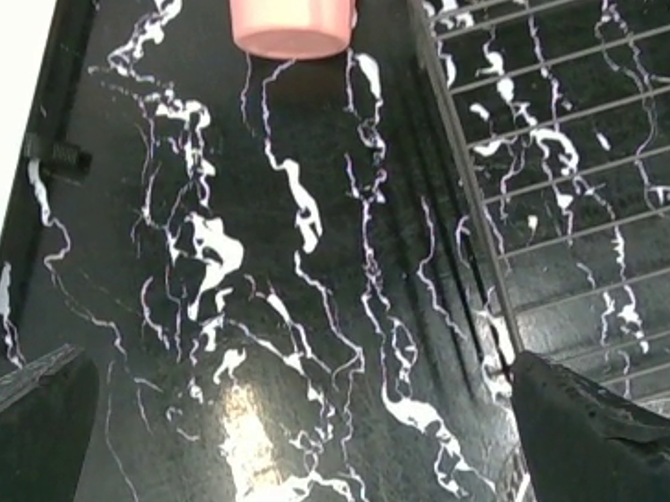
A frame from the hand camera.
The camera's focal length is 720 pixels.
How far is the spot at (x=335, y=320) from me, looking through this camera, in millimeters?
394 mm

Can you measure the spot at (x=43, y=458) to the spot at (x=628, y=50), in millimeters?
386 mm

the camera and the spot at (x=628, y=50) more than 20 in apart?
No

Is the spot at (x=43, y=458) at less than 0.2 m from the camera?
Yes

